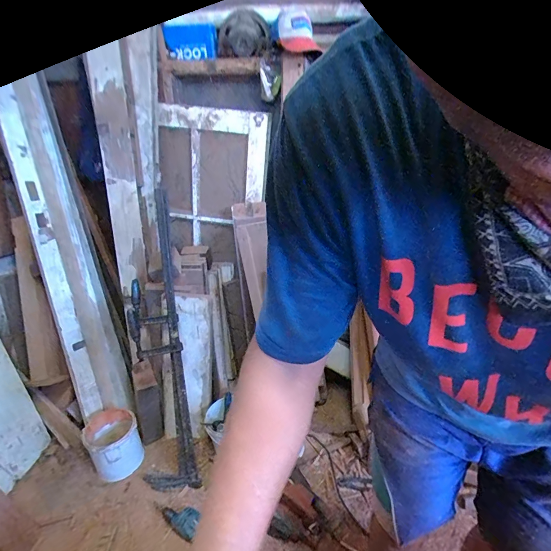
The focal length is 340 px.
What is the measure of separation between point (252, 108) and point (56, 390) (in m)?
1.38

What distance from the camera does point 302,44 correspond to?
115.8 cm

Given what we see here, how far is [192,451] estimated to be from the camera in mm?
1283

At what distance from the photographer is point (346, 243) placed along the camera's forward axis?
0.27 meters

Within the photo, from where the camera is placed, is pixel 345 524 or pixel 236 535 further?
pixel 345 524

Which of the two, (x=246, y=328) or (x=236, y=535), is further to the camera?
(x=246, y=328)

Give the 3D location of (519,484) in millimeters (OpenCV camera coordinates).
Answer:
(376, 322, 526)

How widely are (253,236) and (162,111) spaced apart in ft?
1.91

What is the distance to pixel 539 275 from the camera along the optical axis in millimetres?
199

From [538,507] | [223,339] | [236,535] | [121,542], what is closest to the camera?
[236,535]

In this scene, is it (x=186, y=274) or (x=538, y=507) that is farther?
(x=186, y=274)

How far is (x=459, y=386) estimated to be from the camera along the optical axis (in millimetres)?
336

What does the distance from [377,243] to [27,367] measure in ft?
5.96

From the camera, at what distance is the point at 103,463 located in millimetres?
1242

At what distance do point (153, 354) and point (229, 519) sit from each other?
3.328 feet

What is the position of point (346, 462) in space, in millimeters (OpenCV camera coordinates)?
(262, 691, 1262)

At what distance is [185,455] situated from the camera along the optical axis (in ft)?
4.15

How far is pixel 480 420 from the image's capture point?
49.9 centimetres

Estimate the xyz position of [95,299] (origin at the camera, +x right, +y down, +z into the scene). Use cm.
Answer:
(-73.8, 9.9, 139.9)

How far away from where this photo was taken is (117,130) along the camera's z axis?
1.20m

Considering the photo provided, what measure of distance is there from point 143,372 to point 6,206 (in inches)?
34.05

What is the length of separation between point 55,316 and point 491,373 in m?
1.39

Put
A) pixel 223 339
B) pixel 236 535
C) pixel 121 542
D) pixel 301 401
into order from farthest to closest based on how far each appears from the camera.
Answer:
pixel 223 339 → pixel 121 542 → pixel 301 401 → pixel 236 535
